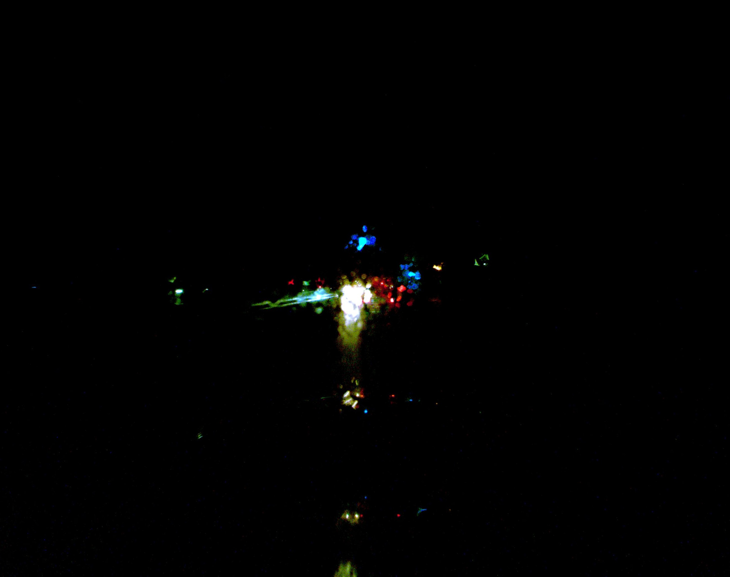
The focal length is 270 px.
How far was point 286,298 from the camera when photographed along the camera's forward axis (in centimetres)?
4597

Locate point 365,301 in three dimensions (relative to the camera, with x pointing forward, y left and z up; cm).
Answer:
(1262, 20, -65)

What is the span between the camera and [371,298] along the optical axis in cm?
1258

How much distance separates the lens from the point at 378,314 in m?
12.5

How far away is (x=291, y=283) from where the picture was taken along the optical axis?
152ft

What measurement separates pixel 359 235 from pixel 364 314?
458 inches

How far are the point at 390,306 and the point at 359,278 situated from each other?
1.89m

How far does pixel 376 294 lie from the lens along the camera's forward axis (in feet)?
41.4

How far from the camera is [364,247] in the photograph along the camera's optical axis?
2294 centimetres

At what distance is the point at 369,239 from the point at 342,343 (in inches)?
651

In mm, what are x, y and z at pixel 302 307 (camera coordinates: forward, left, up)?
(46499, 11580, -3522)

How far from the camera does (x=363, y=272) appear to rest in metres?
12.7

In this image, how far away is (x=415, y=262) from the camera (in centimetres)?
2300

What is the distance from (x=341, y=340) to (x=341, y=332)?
1306 millimetres

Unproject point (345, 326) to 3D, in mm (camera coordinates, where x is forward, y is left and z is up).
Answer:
(10852, 978, -1552)

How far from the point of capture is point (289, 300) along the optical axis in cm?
4603
